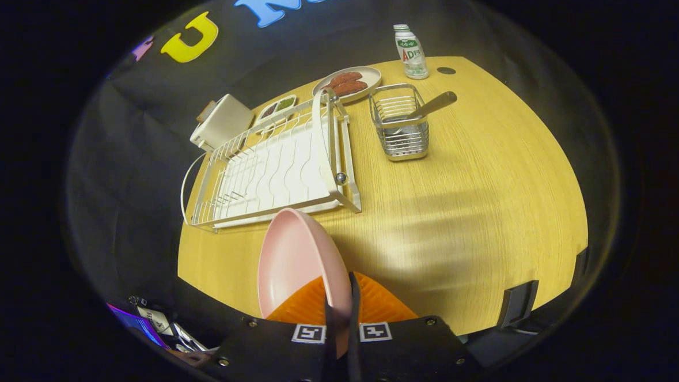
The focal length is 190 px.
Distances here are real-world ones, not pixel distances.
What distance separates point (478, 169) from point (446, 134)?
9.4 centimetres

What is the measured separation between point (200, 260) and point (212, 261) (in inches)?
3.40

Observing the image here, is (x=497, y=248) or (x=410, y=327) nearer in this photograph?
(x=410, y=327)

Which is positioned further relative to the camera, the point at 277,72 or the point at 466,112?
the point at 277,72

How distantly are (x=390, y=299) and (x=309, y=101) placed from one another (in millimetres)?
397

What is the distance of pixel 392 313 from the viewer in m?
0.077

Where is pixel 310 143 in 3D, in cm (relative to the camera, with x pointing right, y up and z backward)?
(-6.1, 11.7, -38.7)

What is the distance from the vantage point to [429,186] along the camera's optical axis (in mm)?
246

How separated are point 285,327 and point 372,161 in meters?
0.295

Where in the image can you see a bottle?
[410,52]

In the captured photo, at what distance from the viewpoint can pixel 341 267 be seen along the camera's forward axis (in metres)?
0.118

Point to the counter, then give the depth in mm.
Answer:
[485,187], 206 mm

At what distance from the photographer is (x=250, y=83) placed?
22.89 inches

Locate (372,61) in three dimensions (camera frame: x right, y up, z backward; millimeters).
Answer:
(112, 518, -499)

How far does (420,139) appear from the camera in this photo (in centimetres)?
24.3

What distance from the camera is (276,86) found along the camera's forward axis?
0.612 meters

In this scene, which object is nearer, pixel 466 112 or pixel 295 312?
pixel 295 312

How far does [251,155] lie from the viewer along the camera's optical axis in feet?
1.520

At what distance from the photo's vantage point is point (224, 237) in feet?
1.292
